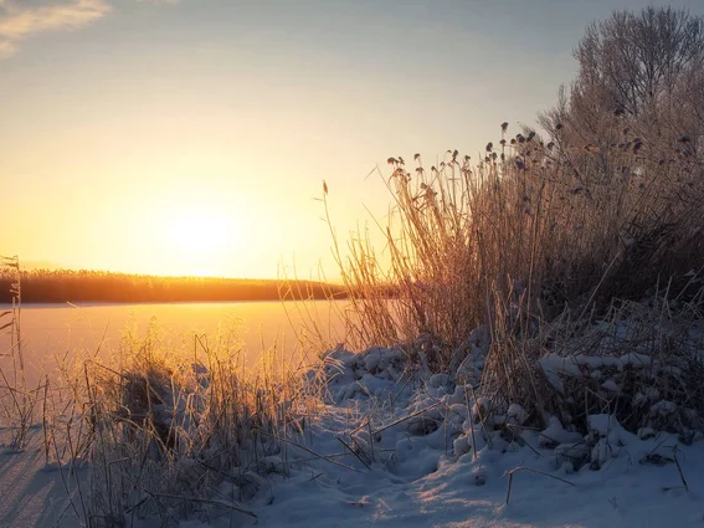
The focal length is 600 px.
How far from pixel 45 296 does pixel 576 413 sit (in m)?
11.8

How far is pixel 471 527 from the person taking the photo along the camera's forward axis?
1.88m

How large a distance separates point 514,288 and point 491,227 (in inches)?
28.8

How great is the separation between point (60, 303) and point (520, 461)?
10.8m

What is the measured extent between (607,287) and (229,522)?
291 centimetres

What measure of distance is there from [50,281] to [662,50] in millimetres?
16467

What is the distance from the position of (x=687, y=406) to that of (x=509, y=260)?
5.02ft

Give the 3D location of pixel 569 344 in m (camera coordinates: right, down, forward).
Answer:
(0.96, 0.36, 2.66)

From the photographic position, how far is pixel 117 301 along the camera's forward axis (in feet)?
39.4

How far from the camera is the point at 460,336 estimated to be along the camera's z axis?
3.76 meters

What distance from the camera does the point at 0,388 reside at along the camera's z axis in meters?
3.45

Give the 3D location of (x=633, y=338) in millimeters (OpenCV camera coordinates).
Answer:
(1223, 323, 2607)

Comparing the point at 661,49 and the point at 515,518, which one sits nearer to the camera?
the point at 515,518

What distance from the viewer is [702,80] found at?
525 inches

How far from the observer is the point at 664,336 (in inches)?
100

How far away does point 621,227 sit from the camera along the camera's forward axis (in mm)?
4072

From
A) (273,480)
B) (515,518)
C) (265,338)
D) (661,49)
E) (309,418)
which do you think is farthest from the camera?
(661,49)

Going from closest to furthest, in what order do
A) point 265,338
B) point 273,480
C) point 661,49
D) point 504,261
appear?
point 273,480 → point 504,261 → point 265,338 → point 661,49

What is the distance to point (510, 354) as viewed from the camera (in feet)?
8.51

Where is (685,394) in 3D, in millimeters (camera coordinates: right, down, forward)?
(1302, 508, 2344)

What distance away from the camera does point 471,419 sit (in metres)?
2.50

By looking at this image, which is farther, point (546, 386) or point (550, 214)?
point (550, 214)
